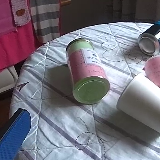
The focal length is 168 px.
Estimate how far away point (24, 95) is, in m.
0.32
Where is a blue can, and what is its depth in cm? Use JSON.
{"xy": [157, 40], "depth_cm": 37.9}
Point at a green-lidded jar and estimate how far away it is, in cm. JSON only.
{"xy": [88, 71], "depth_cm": 27.6}
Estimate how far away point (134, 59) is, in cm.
40.2
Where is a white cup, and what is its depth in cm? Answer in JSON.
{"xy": [145, 107], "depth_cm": 22.8}
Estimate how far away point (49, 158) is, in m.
0.21
